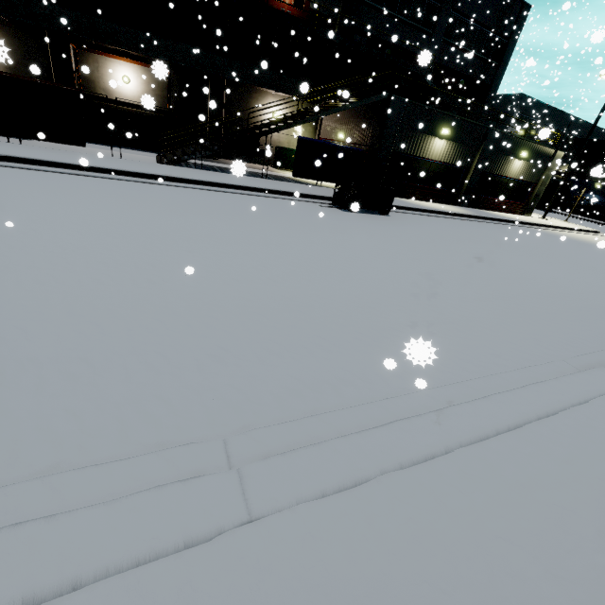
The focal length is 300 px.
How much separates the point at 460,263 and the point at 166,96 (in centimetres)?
1990

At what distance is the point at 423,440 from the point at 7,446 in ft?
9.87

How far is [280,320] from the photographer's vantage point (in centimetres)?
415

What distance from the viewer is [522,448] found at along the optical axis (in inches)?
101

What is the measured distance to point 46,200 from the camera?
680cm

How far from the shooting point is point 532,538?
1.92 meters

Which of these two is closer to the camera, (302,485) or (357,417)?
(302,485)

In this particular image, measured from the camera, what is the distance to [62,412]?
237 cm

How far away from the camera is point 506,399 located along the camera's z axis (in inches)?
121

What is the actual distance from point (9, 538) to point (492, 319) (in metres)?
6.40

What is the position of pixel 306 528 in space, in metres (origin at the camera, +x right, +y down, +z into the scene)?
(0.02, 1.30, 1.74)

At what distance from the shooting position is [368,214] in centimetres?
1311

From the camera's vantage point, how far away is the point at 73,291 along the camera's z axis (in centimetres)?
386

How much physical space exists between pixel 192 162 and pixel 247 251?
1334 cm

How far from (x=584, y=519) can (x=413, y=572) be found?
1.45 metres

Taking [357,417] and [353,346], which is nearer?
[357,417]

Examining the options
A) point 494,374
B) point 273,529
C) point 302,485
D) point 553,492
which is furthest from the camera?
point 494,374

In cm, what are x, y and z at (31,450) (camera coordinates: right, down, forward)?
(-187, 102, 209)

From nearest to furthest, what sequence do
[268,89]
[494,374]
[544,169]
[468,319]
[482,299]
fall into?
1. [494,374]
2. [468,319]
3. [482,299]
4. [268,89]
5. [544,169]

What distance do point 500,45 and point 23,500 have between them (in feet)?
124

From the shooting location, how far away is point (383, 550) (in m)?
1.71

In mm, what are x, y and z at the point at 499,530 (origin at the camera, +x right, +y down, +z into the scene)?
(1255, 1453, 1926)

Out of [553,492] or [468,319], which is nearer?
[553,492]
